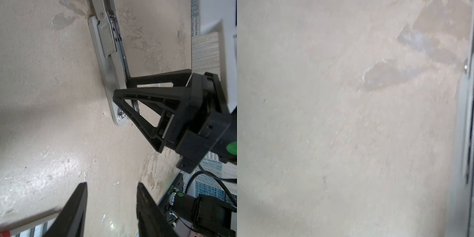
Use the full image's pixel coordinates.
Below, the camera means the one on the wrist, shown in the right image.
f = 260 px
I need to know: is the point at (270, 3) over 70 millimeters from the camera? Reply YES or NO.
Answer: YES
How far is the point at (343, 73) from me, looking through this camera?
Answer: ~149 millimeters
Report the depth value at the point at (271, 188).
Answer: ~159 millimeters
